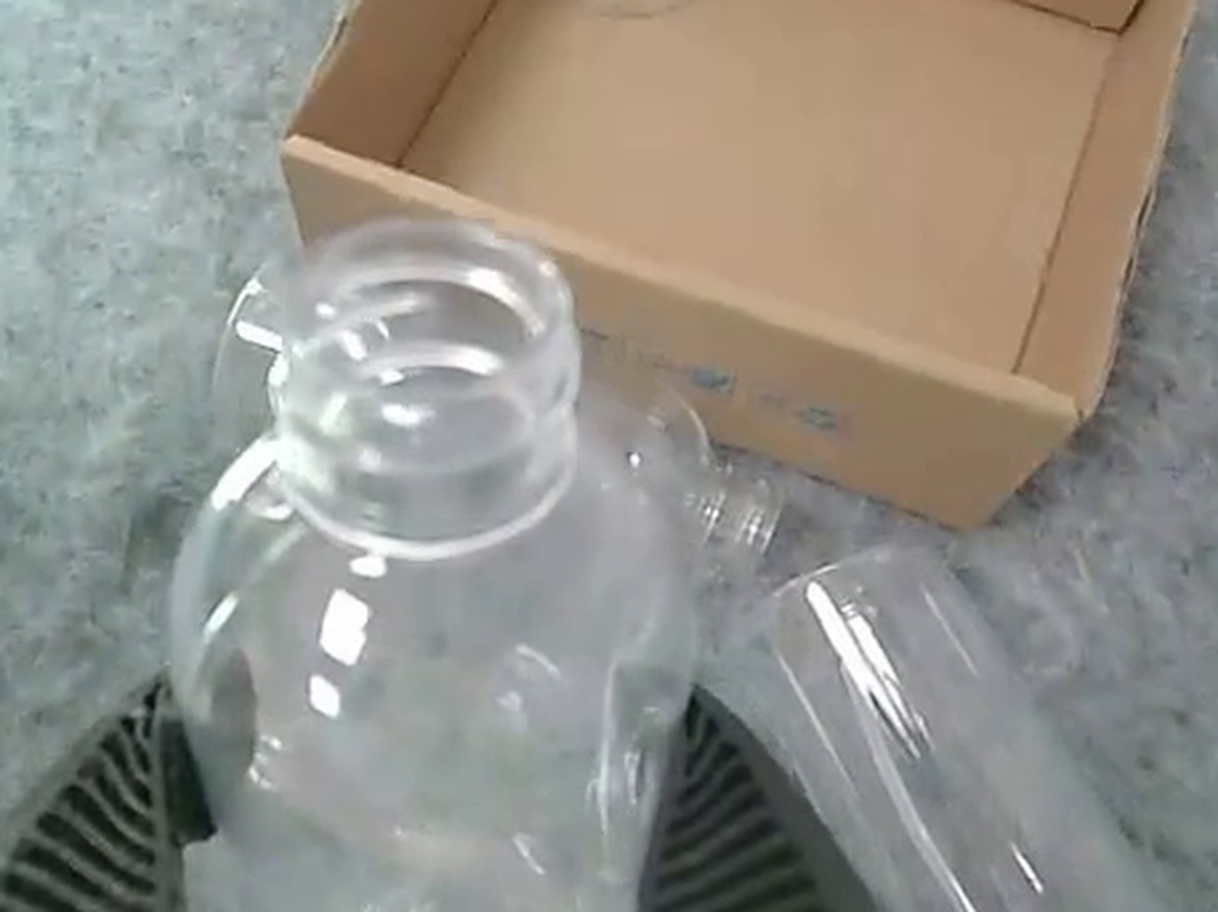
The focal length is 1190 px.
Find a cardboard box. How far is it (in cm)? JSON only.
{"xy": [839, 190], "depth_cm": 33.3}
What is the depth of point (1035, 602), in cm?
27.2
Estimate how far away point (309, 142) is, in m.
0.27
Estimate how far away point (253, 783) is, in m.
0.12
